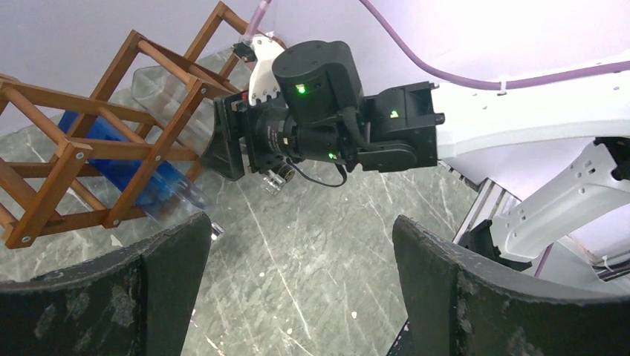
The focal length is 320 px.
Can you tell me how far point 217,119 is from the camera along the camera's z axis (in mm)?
359

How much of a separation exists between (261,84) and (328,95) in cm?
10.7

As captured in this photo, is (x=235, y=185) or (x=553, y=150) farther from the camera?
(x=553, y=150)

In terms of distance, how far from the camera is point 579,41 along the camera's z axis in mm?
527

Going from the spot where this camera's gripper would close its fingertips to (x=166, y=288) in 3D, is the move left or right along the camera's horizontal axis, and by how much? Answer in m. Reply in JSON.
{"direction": "left", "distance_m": 0.042}

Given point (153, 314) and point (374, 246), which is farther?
point (374, 246)

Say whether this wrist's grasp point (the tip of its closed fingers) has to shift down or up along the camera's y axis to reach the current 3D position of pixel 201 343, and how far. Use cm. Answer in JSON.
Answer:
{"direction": "down", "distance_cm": 20.7}

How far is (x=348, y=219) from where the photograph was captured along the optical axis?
61.0 cm

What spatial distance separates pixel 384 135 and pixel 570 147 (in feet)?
1.785

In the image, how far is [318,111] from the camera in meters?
0.291

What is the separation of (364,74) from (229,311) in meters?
0.640

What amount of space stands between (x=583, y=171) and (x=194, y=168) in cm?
51.1

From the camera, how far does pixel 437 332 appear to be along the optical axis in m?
0.094

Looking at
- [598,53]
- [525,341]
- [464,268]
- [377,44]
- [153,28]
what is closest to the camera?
[525,341]

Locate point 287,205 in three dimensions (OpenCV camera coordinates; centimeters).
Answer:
(-4.9, 4.8, 59.5)

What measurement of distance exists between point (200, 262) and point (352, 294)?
0.437 metres

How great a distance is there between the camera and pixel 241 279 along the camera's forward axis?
498mm

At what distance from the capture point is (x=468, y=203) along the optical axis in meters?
0.711

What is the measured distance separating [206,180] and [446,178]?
52.6cm

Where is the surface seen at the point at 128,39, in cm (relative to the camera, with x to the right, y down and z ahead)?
(-24.2, -18.3, 41.3)

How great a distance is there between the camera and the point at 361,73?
2.724 feet

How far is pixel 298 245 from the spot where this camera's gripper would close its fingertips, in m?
0.416

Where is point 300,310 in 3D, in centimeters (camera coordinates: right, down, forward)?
(-2.1, 20.1, 49.3)

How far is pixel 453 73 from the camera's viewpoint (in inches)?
26.86

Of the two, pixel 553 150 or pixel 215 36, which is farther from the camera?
pixel 215 36

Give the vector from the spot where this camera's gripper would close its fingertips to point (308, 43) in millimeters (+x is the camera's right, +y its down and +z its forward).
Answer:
(1, -144, 145)

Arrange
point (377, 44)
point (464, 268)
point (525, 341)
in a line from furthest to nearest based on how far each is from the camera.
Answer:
point (377, 44) → point (464, 268) → point (525, 341)
